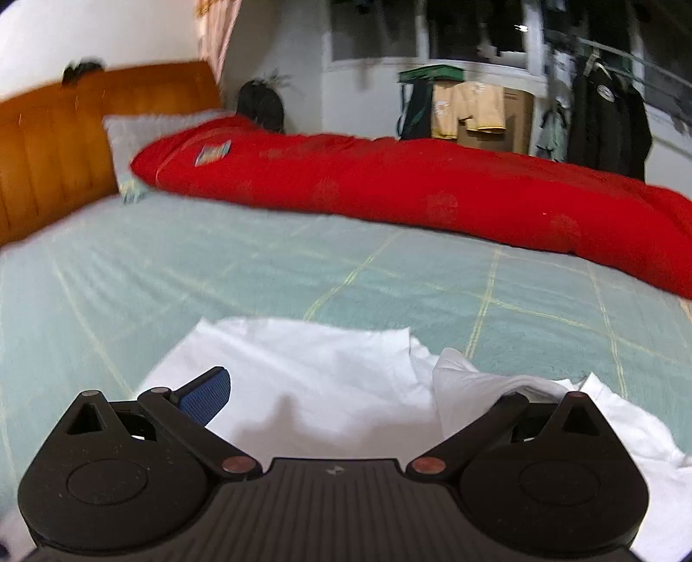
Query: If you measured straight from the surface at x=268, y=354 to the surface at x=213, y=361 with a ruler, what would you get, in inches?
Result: approx. 1.8 in
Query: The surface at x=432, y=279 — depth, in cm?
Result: approx. 36.0 cm
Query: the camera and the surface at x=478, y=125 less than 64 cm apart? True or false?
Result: false
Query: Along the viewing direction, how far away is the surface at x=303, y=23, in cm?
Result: approx. 170.1 cm
